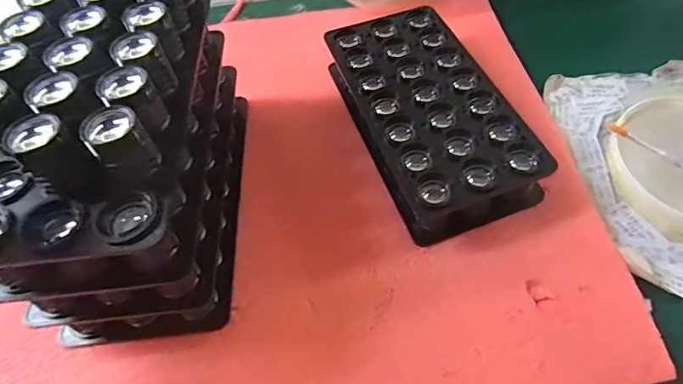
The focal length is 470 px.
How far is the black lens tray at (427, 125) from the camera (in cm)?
36.3
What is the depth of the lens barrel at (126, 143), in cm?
21.4
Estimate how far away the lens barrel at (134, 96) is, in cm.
22.9
